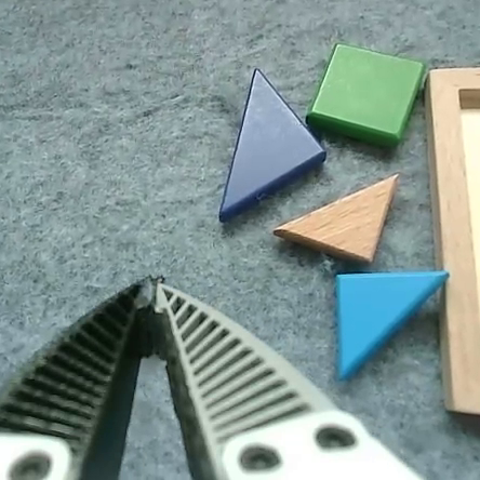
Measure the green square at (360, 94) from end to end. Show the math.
Actual size ≈ 3.4 cm
Opposite edges: (320, 85), (412, 106)
Apparent size = √((412 − 320)² + (106 − 85)²) = 94 px
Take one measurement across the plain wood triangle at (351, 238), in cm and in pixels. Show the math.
Actual size ≈ 2.2 cm
Opposite edges: (335, 202), (361, 260)
Apparent size = √((361 − 335)² + (260 − 202)²) = 64 px
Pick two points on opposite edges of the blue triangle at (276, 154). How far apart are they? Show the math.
Actual size ≈ 3.2 cm
Opposite edges: (235, 144), (319, 165)
Apparent size = √((319 − 235)² + (165 − 144)²) = 87 px
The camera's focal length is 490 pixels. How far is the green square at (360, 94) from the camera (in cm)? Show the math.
Depth = focal length × actual size ÷ apparent size = 490 × 3.4 ÷ 94 = 17.7 cm
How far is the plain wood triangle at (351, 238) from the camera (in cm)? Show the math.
Depth = focal length × actual size ÷ apparent size = 490 × 2.2 ÷ 64 = 16.8 cm
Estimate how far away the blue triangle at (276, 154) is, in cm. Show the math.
Depth = focal length × actual size ÷ apparent size = 490 × 3.2 ÷ 87 = 18.0 cm
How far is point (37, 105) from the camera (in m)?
0.222
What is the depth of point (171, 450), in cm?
16.3
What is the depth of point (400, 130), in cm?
17.5
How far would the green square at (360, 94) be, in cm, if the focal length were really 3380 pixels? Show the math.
Depth = focal length × actual size ÷ apparent size = 3380 × 3.4 ÷ 94 = 122.3 cm
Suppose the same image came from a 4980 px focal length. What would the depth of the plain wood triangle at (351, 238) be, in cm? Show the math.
Depth = focal length × actual size ÷ apparent size = 4980 × 2.2 ÷ 64 = 171.2 cm
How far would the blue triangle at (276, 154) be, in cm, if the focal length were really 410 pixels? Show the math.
Depth = focal length × actual size ÷ apparent size = 410 × 3.2 ÷ 87 = 15.1 cm
